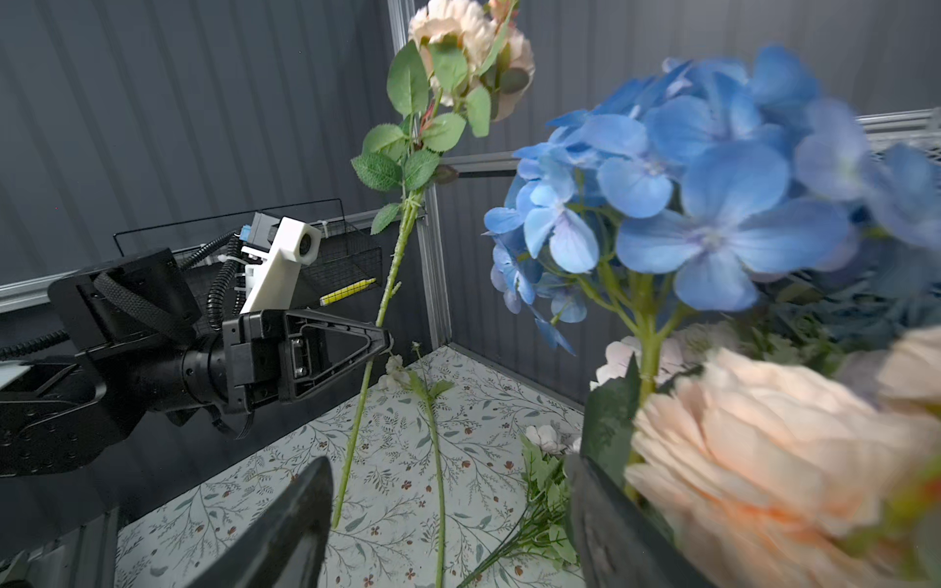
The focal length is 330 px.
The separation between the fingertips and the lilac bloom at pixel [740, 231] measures 104 millimeters.
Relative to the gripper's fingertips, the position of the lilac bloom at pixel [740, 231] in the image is higher.
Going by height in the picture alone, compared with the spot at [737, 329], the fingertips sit lower.
